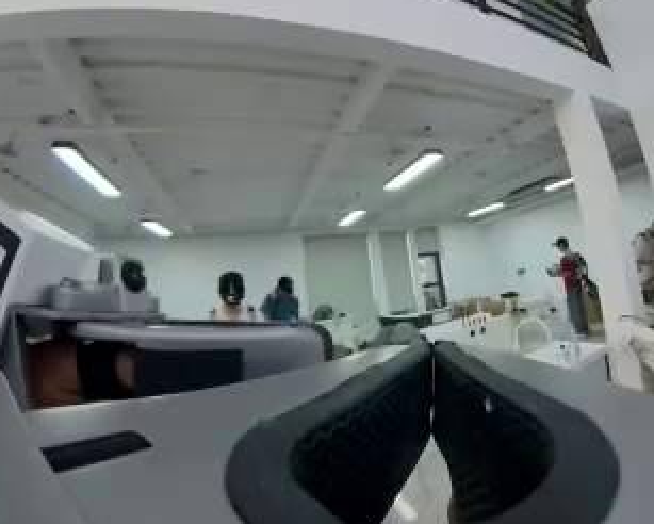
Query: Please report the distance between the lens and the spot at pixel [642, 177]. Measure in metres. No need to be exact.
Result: 3.20 m
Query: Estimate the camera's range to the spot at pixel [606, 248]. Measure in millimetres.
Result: 1596 mm
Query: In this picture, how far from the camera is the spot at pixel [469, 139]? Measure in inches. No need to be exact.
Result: 116 in
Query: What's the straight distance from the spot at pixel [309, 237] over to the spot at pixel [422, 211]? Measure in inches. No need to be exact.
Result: 80 in
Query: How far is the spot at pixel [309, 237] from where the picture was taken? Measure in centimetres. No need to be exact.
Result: 585 cm
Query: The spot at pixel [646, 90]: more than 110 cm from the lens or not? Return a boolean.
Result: True
